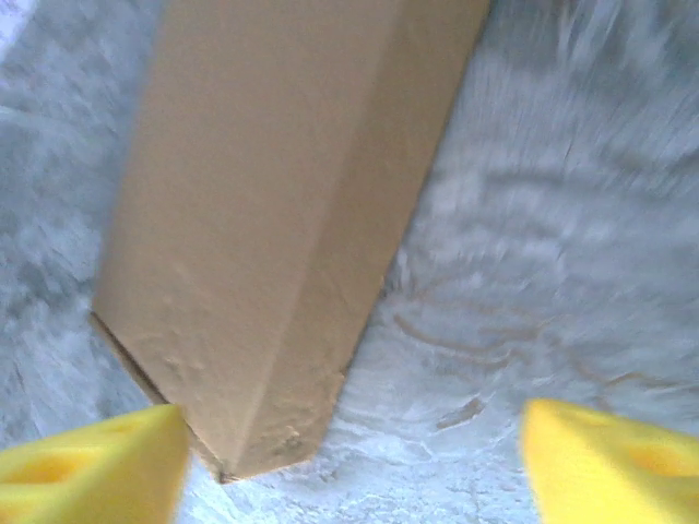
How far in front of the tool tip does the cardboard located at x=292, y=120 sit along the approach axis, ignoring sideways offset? About 11 centimeters.
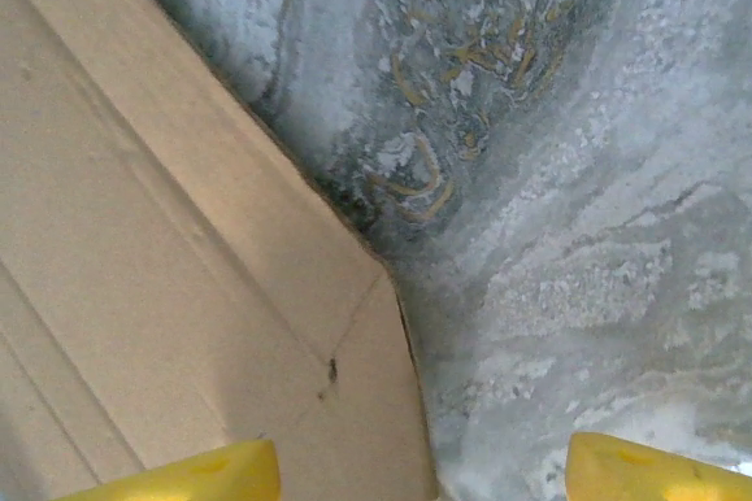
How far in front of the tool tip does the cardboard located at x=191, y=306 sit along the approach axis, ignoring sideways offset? About 9 centimeters.
